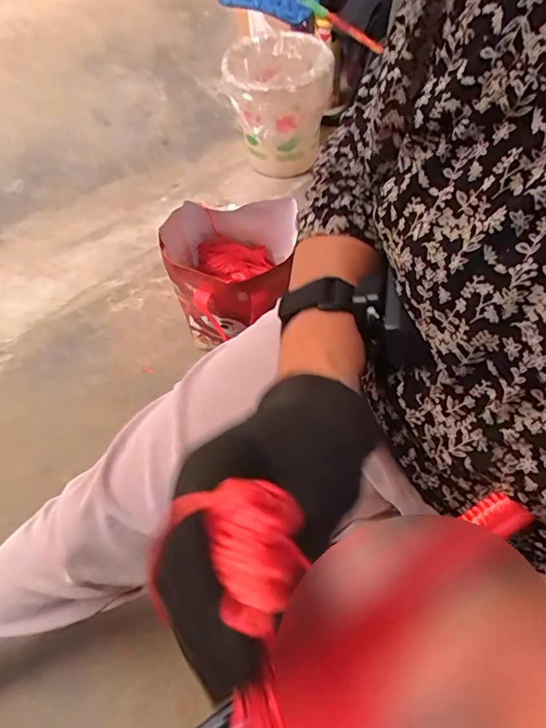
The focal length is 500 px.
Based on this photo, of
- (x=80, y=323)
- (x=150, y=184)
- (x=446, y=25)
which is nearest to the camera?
(x=446, y=25)

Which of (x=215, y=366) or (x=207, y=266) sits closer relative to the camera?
(x=215, y=366)

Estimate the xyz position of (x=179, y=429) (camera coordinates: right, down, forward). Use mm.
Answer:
(-83, 58, 446)

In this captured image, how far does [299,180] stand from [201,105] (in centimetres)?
32.0

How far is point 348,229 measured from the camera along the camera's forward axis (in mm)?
331

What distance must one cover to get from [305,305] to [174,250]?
0.53m

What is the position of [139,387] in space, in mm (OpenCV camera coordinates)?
(-241, 43, 909)

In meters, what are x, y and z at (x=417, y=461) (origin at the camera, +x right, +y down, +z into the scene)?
(0.091, 0.061, 0.315)

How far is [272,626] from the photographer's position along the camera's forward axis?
0.495 feet

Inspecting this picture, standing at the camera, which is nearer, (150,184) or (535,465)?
(535,465)

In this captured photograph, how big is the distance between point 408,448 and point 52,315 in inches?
34.33

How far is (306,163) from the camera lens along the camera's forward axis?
3.380ft

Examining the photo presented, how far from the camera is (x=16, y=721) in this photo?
67.5 cm

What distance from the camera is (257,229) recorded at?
2.709ft

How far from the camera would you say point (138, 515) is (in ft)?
1.45

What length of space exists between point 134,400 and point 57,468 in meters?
0.17

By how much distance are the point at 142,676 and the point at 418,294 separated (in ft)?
2.27

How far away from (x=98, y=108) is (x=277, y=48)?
18.08 inches

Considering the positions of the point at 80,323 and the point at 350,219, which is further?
the point at 80,323

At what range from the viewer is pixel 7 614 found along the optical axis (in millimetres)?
561

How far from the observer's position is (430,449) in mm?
297

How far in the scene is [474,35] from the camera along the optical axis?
0.691 ft

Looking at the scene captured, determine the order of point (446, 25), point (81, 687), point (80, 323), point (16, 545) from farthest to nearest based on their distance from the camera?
point (80, 323) → point (81, 687) → point (16, 545) → point (446, 25)
